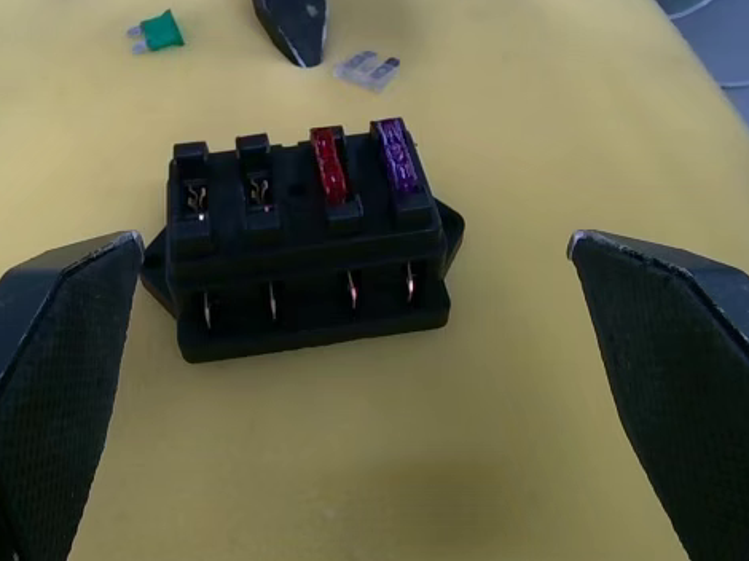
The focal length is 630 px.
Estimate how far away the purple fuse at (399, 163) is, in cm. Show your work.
Real span ≈ 1.8 cm
Edge pixels: (387, 120), (408, 194)
Span in pixels = sqrt((408 - 387)^2 + (194 - 120)^2) = 77 px
Depth = focal length * real span / span in pixels = 630 * 1.8 / 77 = 14.7 cm
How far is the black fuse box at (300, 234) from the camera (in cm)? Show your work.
Real span ≈ 4.7 cm
Edge pixels: (290, 147), (314, 345)
Span in pixels = sqrt((314 - 290)^2 + (345 - 147)^2) = 199 px
Depth = focal length * real span / span in pixels = 630 * 4.7 / 199 = 14.9 cm
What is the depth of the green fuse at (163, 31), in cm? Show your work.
Real span ≈ 1.4 cm
Edge pixels: (139, 39), (176, 27)
Span in pixels = sqrt((176 - 139)^2 + (39 - 27)^2) = 39 px
Depth = focal length * real span / span in pixels = 630 * 1.4 / 39 = 22.6 cm
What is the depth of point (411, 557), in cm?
11.9
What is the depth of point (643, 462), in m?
0.083
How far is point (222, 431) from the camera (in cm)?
13.8
